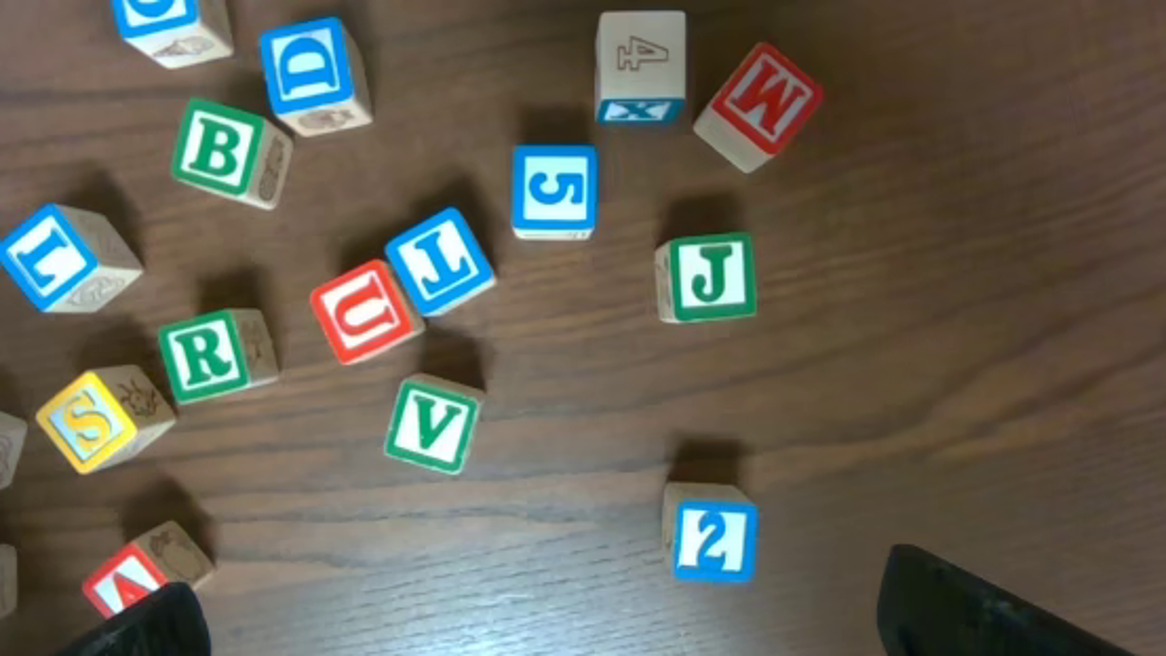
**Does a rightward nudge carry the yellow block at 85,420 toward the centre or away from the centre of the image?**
toward the centre

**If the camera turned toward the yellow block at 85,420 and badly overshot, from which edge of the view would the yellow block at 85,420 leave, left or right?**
right

